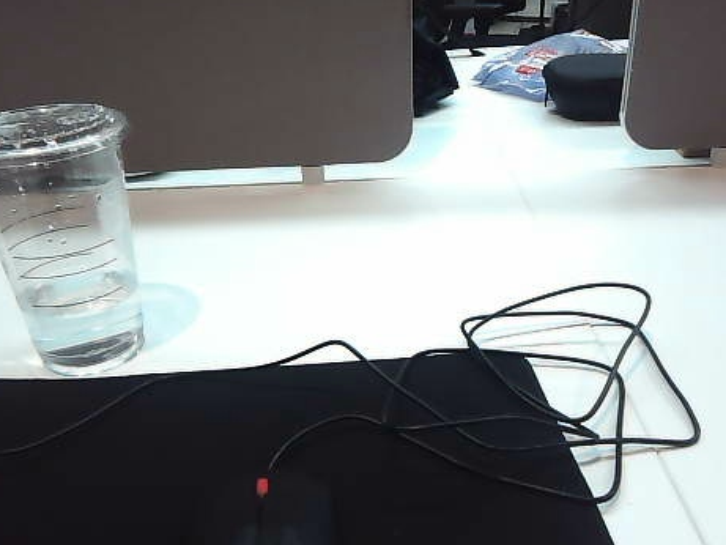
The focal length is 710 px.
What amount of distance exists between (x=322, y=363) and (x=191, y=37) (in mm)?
383

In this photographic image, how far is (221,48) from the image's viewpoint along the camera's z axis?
0.67m

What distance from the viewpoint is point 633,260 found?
54.3 centimetres

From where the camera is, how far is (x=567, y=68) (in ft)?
3.01

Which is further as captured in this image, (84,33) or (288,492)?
(84,33)

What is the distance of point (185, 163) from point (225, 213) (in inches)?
3.60

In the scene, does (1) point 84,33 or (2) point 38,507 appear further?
(1) point 84,33

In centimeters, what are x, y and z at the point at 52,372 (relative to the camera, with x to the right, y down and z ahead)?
(-19.1, 6.2, 43.6)

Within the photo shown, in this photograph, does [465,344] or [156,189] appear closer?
[465,344]

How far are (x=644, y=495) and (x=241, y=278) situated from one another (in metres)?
0.32

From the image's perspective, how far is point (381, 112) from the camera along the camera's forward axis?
697 mm

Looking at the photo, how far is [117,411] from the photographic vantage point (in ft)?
1.28

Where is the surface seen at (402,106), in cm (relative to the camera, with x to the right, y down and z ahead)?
(3.8, -16.0, 69.5)

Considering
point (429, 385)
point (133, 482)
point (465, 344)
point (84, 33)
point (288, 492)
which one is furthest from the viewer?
point (84, 33)

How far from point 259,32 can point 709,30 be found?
1.341 feet

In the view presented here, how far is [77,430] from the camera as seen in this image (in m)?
0.38

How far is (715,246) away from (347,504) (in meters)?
0.38

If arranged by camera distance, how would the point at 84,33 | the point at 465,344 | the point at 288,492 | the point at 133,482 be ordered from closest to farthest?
the point at 288,492 < the point at 133,482 < the point at 465,344 < the point at 84,33

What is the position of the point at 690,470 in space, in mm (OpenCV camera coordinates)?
(152, 92, 340)

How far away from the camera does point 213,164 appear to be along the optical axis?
28.49 inches

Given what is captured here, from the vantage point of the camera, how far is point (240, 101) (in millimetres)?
692

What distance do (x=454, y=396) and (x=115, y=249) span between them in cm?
20.9

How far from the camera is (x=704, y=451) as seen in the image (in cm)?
35.1
